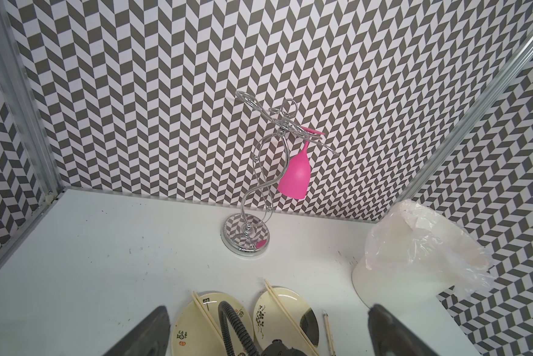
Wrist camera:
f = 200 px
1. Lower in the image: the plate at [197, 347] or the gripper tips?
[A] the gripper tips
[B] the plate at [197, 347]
B
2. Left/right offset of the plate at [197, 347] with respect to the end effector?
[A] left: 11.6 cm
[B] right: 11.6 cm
A
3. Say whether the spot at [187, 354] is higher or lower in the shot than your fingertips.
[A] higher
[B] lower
B
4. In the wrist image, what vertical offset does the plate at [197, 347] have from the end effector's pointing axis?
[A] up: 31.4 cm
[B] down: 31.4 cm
B
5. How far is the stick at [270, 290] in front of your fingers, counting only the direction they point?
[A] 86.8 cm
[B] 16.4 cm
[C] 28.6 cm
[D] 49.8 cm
C
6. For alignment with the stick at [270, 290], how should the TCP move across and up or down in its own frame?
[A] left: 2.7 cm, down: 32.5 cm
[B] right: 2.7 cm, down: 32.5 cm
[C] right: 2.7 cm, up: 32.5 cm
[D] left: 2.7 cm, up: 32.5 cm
B
